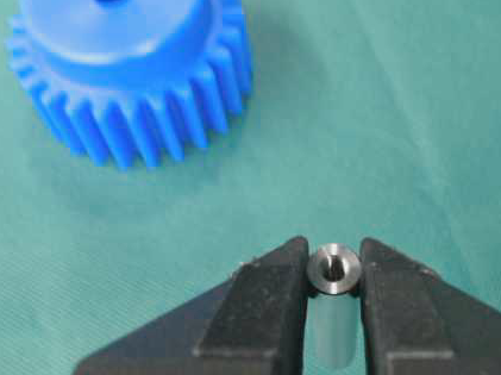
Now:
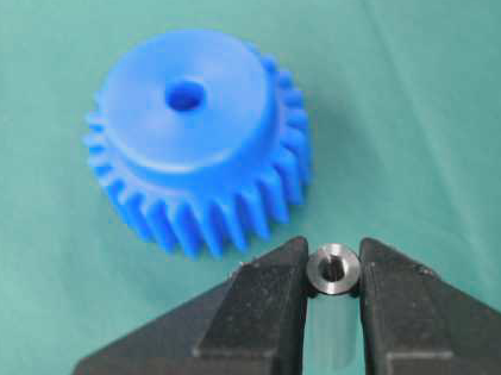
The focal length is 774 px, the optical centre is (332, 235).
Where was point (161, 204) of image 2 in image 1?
[86, 102]
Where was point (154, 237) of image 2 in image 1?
[85, 149]
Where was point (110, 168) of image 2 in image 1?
[32, 70]
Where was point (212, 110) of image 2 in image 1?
[140, 1]
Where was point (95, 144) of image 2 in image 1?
[18, 48]
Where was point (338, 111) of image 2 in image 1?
[282, 22]
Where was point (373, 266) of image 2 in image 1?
on the gripper
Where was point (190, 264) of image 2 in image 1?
[124, 175]
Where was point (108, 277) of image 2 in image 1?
[36, 192]
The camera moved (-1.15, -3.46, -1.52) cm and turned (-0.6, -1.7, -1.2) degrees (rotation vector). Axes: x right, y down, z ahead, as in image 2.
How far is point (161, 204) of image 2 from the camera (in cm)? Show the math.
Same point in image 1: (86, 102)
Lens distortion: small
Corrected for the turn = (86, 102) rotated by (0.6, 1.7, 1.2) degrees = (114, 90)
Parallax in y = 90 − 204 = -114 px
Pixels from centre = 90 − 235 = -145 px
Depth = (focal length × move down − pixels from centre × move ahead) / parallax = (774 × (-3.46) − (-145) × (-1.52)) / (-114) = (-2678.04 − 220.4) / (-114) = -2898.44 / (-114) = 25.4 cm
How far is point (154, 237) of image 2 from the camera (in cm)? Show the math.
Same point in image 1: (85, 149)
Lens distortion: small
Corrected for the turn = (85, 149) rotated by (0.6, 1.7, 1.2) degrees = (112, 137)
Parallax in y = 137 − 237 = -100 px
Pixels from centre = 137 − 235 = -98 px
Depth = (focal length × move down − pixels from centre × move ahead) / parallax = (774 × (-3.46) − (-98) × (-1.52)) / (-100) = (-2678.04 − 148.96) / (-100) = -2827 / (-100) = 28.3 cm
